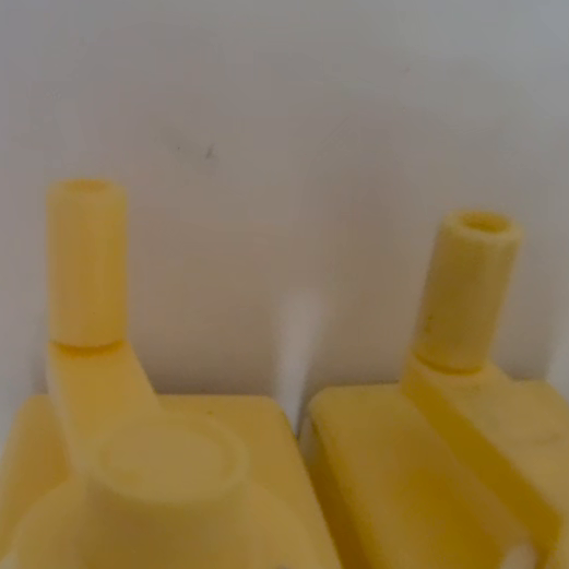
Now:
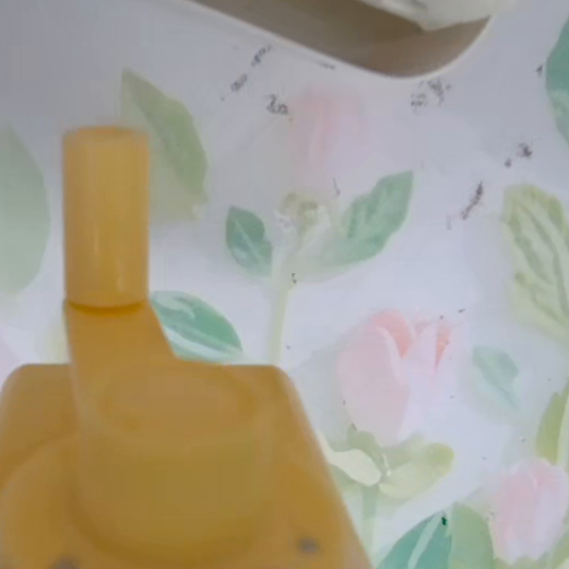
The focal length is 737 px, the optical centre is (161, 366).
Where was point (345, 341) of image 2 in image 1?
out of view
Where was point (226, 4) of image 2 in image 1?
out of view
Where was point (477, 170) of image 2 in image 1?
out of view
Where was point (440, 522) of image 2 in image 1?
out of view
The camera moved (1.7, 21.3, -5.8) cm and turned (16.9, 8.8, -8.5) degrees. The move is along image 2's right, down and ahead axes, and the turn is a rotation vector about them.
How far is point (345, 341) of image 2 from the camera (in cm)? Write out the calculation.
In image 1: out of view, so can't triangulate
Depth by eye ≈ 25.0 cm
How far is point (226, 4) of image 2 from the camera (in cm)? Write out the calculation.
In image 1: out of view, so can't triangulate
Depth by eye ≈ 21.5 cm
